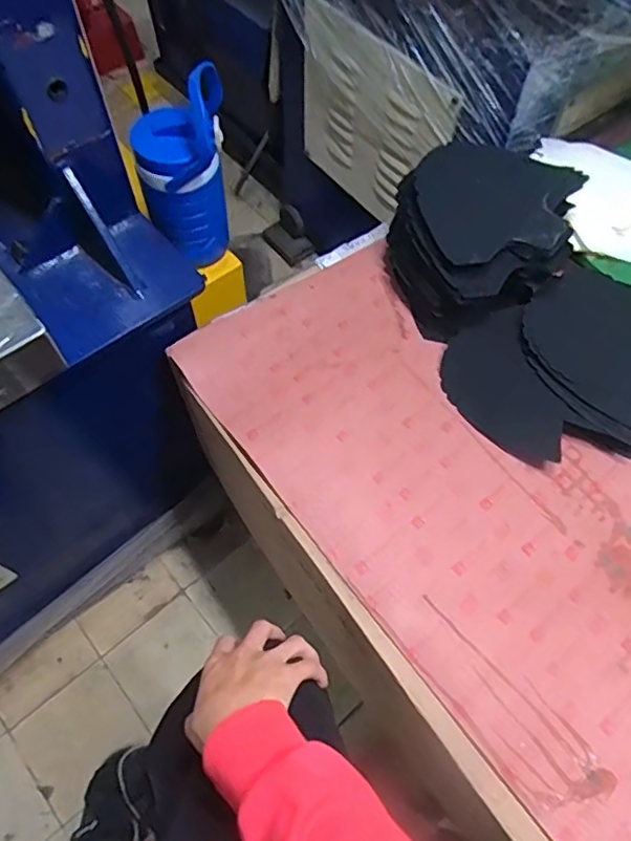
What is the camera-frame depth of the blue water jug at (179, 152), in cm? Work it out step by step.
Edges: (195, 66), (205, 267)
Actual size parallel to the image plane: about 26.4 cm
Size in pixels = sqrt((205 - 195)^2 + (267 - 66)^2) = 201 px
Focal length: about 600 px
Depth = focal length * actual size / size in pixels = 600 * 26.4 / 201 = 78.8 cm
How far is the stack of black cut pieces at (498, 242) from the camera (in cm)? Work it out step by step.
Edges: (386, 238), (570, 238)
Actual size parallel to the image plane: about 24.6 cm
Size in pixels = 570 - 386 = 184 px
Depth = focal length * actual size / size in pixels = 600 * 24.6 / 184 = 80.2 cm
